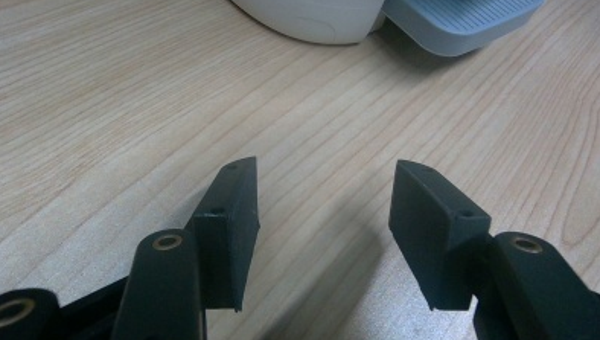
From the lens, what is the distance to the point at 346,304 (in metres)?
0.100

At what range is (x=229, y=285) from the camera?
7.0 cm

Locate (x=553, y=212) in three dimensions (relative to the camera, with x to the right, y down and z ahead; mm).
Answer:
(98, 16, 128)

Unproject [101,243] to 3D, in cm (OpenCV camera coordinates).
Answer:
(-6.0, 2.2, 9.7)

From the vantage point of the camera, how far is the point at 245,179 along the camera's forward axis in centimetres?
8.3

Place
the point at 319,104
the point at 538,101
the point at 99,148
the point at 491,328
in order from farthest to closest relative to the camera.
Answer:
1. the point at 538,101
2. the point at 319,104
3. the point at 99,148
4. the point at 491,328

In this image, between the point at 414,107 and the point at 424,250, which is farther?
the point at 414,107

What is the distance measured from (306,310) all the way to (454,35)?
0.110 metres

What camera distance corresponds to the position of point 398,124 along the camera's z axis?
0.137 metres

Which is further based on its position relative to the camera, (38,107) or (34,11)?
(34,11)

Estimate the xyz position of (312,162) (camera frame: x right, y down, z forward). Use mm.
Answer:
(5, -3, 122)

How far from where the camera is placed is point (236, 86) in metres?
0.134

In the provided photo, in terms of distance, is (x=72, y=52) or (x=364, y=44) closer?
(x=72, y=52)

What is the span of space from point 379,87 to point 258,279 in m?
0.095

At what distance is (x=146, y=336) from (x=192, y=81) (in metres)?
0.107

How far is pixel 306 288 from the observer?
0.329 ft

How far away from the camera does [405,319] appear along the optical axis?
10.0 centimetres

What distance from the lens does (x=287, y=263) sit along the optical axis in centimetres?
10.3

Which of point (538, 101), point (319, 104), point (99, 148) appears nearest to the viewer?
point (99, 148)

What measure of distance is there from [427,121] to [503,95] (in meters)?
0.046

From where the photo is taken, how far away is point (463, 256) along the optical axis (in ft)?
0.230

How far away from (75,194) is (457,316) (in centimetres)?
12.6

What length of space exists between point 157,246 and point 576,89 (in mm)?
202
